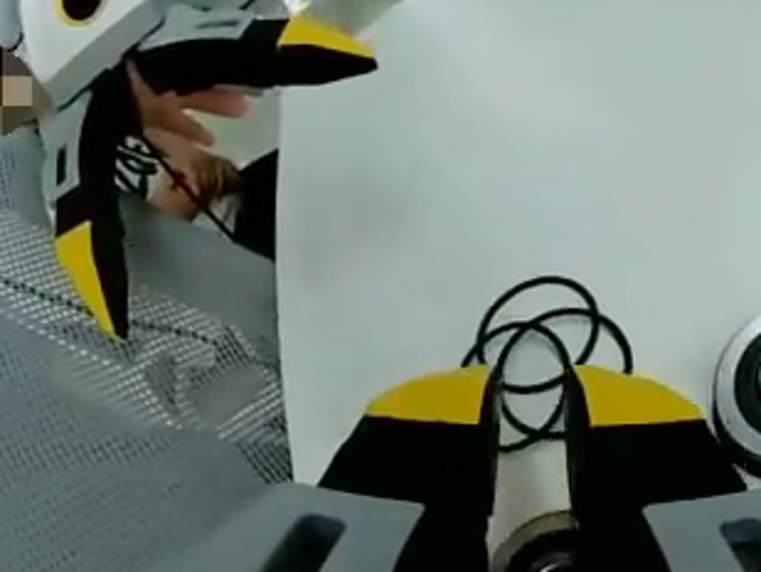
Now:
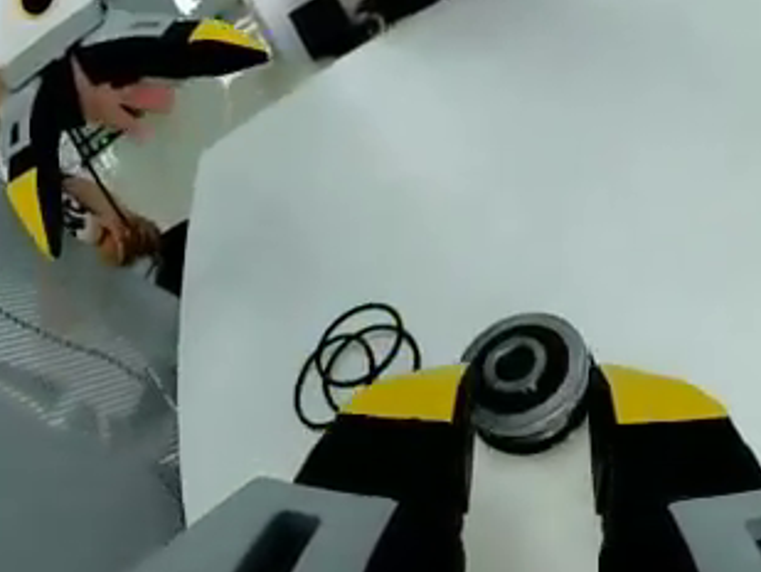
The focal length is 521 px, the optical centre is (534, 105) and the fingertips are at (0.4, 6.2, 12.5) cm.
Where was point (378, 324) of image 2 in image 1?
[560, 307]
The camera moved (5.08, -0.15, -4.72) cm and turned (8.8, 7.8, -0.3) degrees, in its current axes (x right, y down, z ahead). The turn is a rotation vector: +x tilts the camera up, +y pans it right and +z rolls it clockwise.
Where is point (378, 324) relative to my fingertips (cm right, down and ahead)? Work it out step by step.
Match in image 1: (560, 307)
Lens distortion: too large to triangulate
Depth by eye ≈ 19.8 cm
Right of the camera ≈ -6.6 cm
Down from the camera ≈ 9.2 cm
From the fingertips = (right, down, depth) - fingertips = (-6.6, 9.2, 19.8) - (0.4, 6.2, 12.5) = (-7.0, 3.0, 7.3) cm
Between the fingers? no
